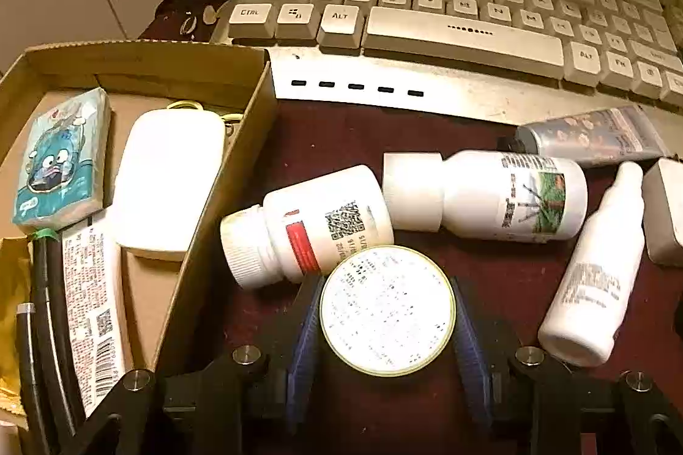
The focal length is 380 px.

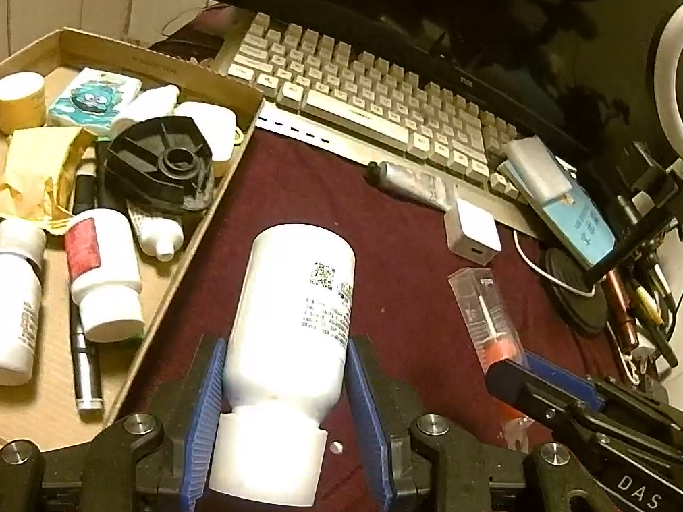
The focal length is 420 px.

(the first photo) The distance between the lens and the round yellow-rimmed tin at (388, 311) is 10.1 centimeters.
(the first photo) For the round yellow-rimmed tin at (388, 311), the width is 3.8 centimeters.
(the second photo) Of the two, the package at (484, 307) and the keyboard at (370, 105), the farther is the keyboard.
